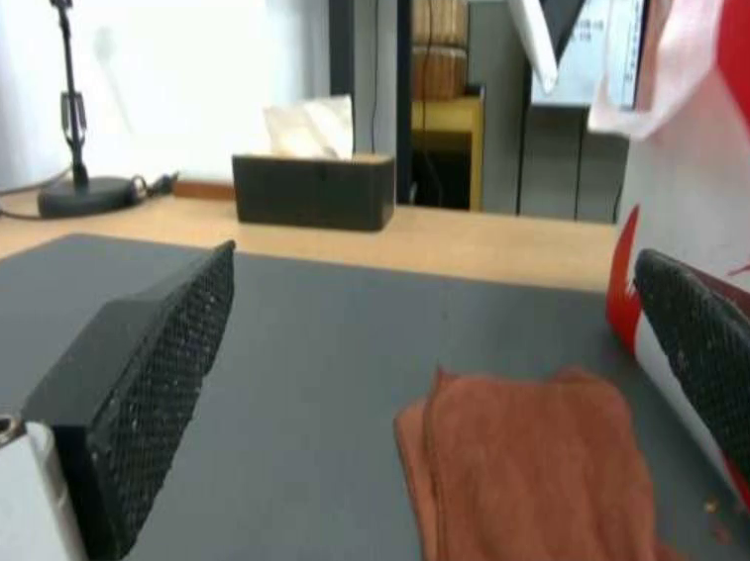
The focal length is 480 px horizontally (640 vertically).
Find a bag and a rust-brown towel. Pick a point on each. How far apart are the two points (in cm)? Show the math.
Bag: at (746, 183), depth ≈ 25.0 cm
Rust-brown towel: at (528, 475), depth ≈ 24.1 cm
Difference in the image plane ≈ 16.2 cm
Depth difference = 25.0 − 24.1 = 0.9 cm
Distance = √(difference in the image plane² + depth difference²) = √(16.2² + 0.9²) = 16.2 cm
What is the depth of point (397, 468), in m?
0.294
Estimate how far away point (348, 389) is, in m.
0.366
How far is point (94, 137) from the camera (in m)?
0.992
